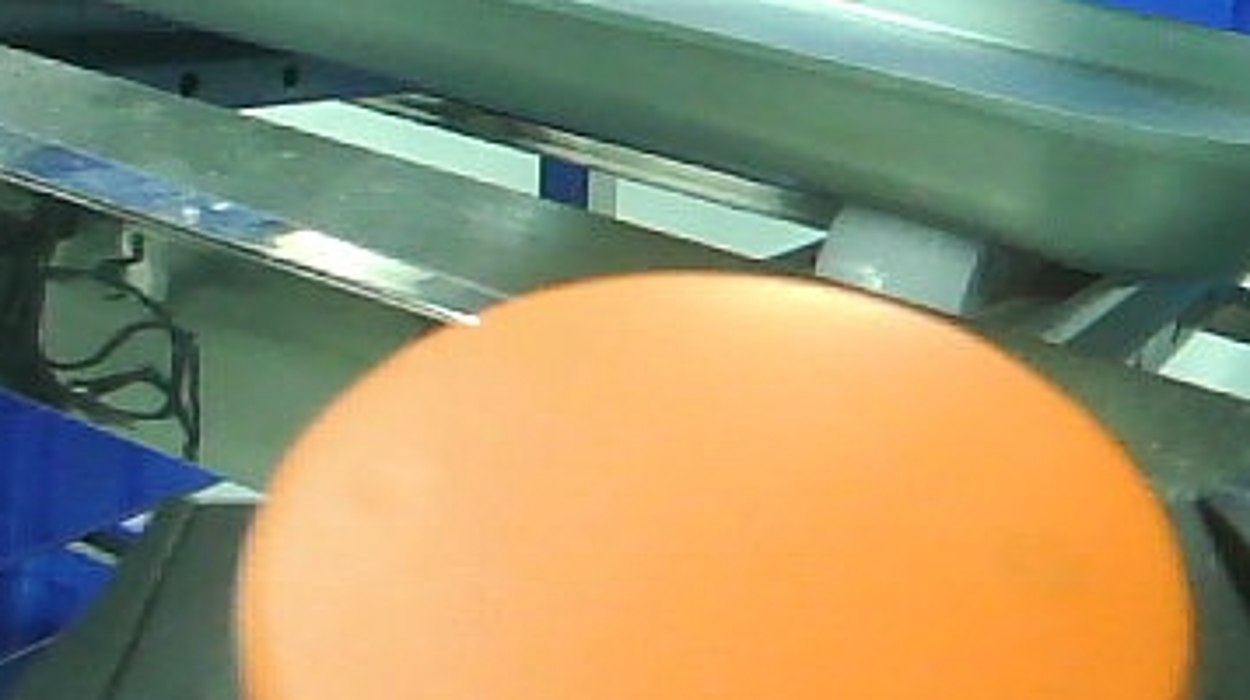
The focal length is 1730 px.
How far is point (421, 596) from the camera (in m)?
0.075
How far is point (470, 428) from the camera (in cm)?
8.3
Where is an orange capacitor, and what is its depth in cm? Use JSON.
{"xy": [716, 638], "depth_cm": 7.3}
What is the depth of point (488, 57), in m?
0.274
